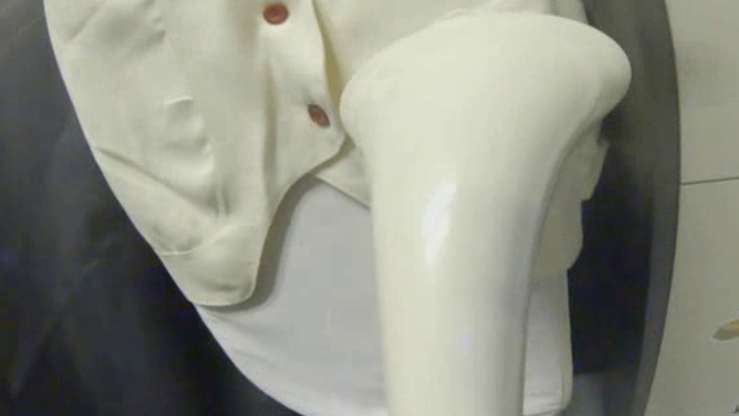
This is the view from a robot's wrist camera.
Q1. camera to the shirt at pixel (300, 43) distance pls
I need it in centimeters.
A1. 21.4

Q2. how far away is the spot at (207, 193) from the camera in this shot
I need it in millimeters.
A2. 290

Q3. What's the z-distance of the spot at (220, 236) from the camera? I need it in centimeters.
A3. 30.3

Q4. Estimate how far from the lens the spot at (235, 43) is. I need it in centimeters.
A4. 22.4

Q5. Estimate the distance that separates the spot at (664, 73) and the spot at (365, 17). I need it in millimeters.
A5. 145

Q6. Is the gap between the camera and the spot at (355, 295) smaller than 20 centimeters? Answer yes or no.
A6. No

